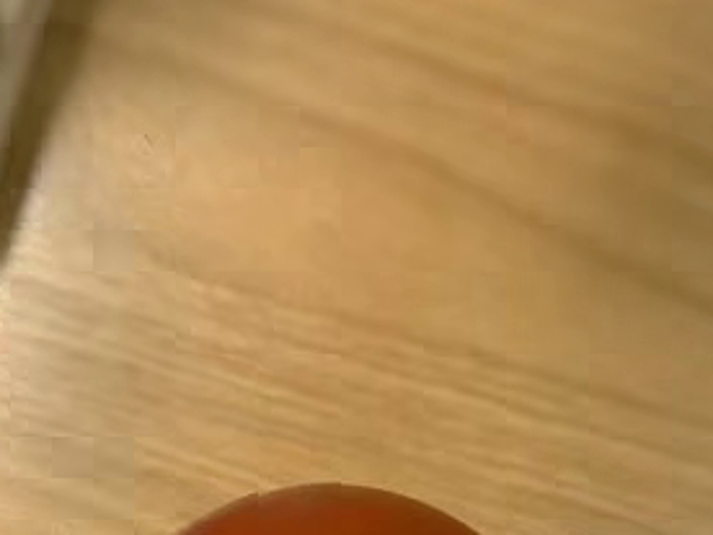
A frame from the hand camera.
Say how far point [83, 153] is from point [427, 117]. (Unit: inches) around 2.7 in
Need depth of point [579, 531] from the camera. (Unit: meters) around 0.221 m
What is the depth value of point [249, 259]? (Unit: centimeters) around 20.7 cm
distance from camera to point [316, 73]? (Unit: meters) around 0.197 m
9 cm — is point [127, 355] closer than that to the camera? no
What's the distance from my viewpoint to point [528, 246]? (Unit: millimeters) around 205 mm
